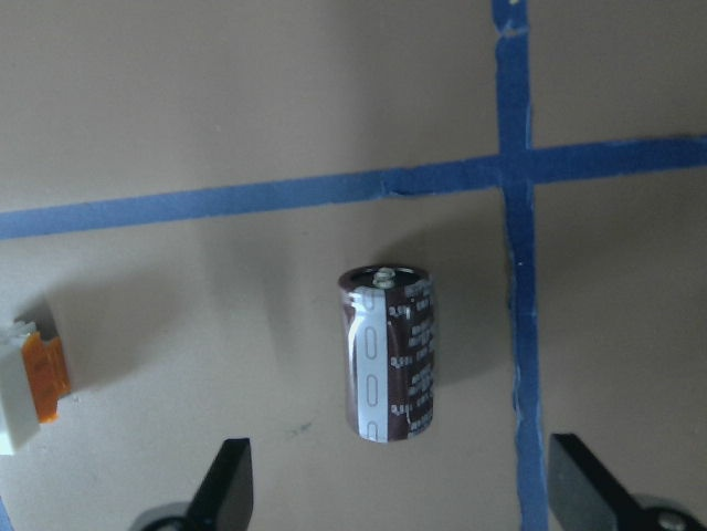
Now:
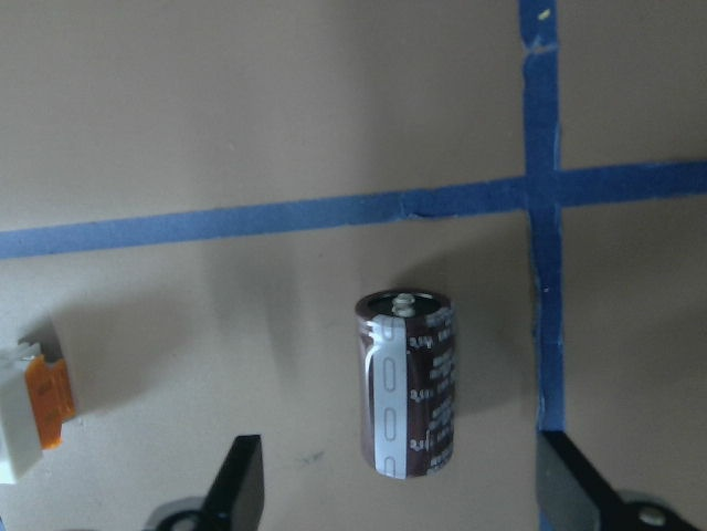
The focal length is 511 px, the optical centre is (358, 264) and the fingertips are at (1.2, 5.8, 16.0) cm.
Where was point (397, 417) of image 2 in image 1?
[378, 384]
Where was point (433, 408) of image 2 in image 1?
[412, 375]
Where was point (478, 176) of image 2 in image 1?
[455, 155]
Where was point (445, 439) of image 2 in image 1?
[425, 405]
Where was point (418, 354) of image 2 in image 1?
[397, 323]
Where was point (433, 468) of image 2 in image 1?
[414, 432]
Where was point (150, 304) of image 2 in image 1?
[142, 282]
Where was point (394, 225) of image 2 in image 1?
[376, 202]
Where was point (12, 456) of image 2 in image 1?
[11, 428]
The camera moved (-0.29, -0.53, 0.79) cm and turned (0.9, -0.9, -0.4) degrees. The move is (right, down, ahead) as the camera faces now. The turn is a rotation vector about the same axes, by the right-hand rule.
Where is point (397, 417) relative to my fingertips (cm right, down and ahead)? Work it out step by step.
Same point in image 1: (378, 384)
Lens distortion: small
With the camera's turn undone = (378, 384) rotated by (-0.9, 0.9, 0.4) degrees = (385, 393)
Parallax in y = 393 - 417 = -24 px
Pixels from centre = 393 - 264 = 129 px
Depth = (focal length · move down - pixels from centre · move ahead) / parallax = (511 · (-0.53) - 129 · 0.79) / (-24) = (-270.83 - 101.91) / (-24) = -372.74 / (-24) = 15.5 cm
Right of the camera = (x - centre x) · depth / focal length = (397 - 358) · 15.5 / 511 = 1.2 cm
Down from the camera = (y - centre y) · depth / focal length = (417 - 264) · 15.5 / 511 = 4.6 cm
Offset = (right, down, depth) - fingertips = (1.2, 4.6, 15.5) - (1.2, 5.8, 16.0) = (0.0, -1.2, -0.5) cm
Would closing now pinch that exact spot? maybe
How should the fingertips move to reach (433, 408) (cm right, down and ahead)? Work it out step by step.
Same point in image 1: (412, 375)
Lens distortion: small
With the camera's turn undone = (412, 375) rotated by (-0.9, 0.9, 0.4) degrees = (420, 384)
Parallax in y = 384 - 408 = -24 px
Pixels from centre = 384 - 264 = 120 px
Depth = (focal length · move down - pixels from centre · move ahead) / parallax = (511 · (-0.53) - 120 · 0.79) / (-24) = (-270.83 - 94.8) / (-24) = -365.63 / (-24) = 15.2 cm
Right of the camera = (x - centre x) · depth / focal length = (433 - 358) · 15.2 / 511 = 2.2 cm
Down from the camera = (y - centre y) · depth / focal length = (408 - 264) · 15.2 / 511 = 4.3 cm
Offset = (right, down, depth) - fingertips = (2.2, 4.3, 15.2) - (1.2, 5.8, 16.0) = (1.0, -1.5, -0.8) cm
Would closing now pinch that exact spot? maybe
